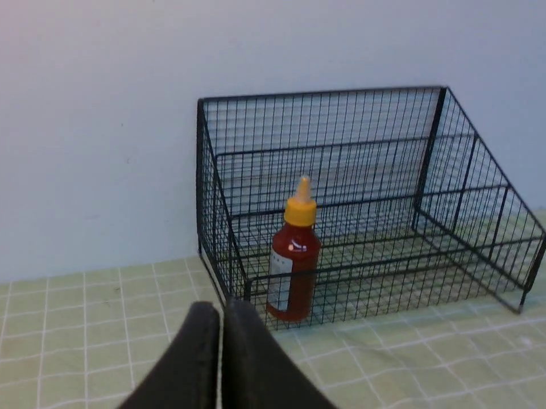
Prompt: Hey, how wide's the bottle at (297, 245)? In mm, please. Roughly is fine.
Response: 49mm

